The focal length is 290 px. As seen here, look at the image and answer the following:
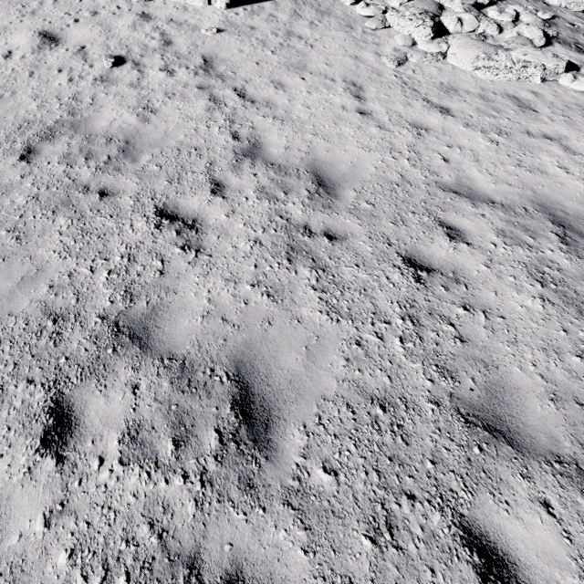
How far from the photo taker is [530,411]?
311 cm

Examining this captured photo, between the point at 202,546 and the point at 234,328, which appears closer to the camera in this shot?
the point at 202,546

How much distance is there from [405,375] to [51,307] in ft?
14.9

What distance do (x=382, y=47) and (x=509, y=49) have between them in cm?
348

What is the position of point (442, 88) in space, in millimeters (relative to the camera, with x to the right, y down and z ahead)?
(3930, -5339, 7645)

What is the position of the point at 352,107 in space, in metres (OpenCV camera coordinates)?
(1.47, -4.47, 7.06)

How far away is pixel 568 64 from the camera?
26.2 ft

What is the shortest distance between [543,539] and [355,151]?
6.28 m

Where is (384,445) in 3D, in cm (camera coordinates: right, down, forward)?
(92, 153, 290)

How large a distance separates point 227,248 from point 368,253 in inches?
84.9

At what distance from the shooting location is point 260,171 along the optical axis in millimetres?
5645

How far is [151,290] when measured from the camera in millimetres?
4035

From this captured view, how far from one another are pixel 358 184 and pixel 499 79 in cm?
617

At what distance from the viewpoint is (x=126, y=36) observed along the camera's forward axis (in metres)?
9.13

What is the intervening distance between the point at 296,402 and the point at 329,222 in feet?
9.72

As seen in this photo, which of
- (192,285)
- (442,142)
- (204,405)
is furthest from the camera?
(442,142)

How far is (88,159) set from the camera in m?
5.84

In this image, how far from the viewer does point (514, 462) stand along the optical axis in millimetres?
2811

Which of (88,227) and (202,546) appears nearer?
(202,546)

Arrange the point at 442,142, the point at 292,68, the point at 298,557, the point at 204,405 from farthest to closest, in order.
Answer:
the point at 292,68
the point at 442,142
the point at 204,405
the point at 298,557

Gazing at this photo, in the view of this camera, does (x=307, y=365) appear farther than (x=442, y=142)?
No

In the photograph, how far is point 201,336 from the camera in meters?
3.62

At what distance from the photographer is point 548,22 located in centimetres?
1034
